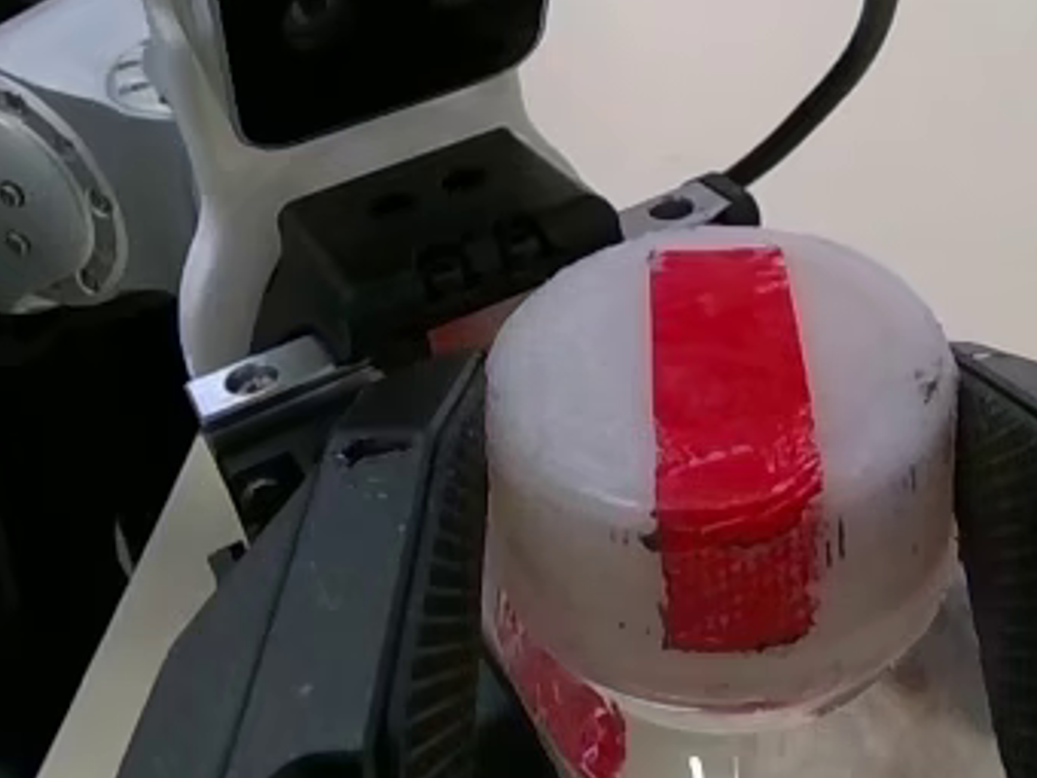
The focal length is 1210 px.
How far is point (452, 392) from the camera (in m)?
0.087
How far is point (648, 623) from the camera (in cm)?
8.8
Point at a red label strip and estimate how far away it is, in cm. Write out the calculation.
Location: (739, 468)
Edges: (657, 450), (815, 450)
Span in pixels = 815 - 657 = 158 px
Actual span: about 1.1 cm
Depth = focal length * actual span / span in pixels = 1210 * 1.1 / 158 = 8.4 cm
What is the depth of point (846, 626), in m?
0.089
